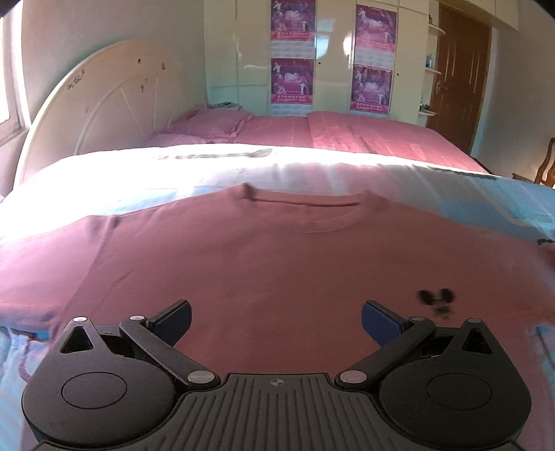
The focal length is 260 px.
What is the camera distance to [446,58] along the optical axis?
192.7cm

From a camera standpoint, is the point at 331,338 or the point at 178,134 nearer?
the point at 331,338

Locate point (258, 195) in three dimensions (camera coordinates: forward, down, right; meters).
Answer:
(0.361, -0.067, -0.027)

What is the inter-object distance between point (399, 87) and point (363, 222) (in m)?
2.464

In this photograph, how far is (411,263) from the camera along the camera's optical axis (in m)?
0.278

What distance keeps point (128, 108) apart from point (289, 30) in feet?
5.226

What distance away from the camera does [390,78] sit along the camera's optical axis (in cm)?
194.8

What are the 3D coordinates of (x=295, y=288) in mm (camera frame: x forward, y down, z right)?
(258, 44, 17)

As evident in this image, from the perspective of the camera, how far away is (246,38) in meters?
1.737

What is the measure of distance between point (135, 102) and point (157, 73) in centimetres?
30.3

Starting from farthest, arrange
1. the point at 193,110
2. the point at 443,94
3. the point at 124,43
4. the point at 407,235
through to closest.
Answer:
the point at 443,94, the point at 193,110, the point at 124,43, the point at 407,235

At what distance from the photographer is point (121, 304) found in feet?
0.765

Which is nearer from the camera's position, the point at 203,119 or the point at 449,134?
the point at 203,119

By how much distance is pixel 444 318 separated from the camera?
0.213 metres

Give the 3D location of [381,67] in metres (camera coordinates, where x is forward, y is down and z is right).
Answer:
(1.884, -1.625, 0.951)

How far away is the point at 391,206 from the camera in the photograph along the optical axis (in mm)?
352

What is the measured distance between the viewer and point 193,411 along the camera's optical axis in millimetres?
49

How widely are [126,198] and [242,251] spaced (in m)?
0.243

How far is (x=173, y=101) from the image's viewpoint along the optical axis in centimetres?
141.7

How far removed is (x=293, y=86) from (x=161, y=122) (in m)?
1.287

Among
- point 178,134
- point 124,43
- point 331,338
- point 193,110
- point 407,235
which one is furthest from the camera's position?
point 193,110

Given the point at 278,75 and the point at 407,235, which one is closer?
the point at 407,235

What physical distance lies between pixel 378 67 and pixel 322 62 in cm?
53.5
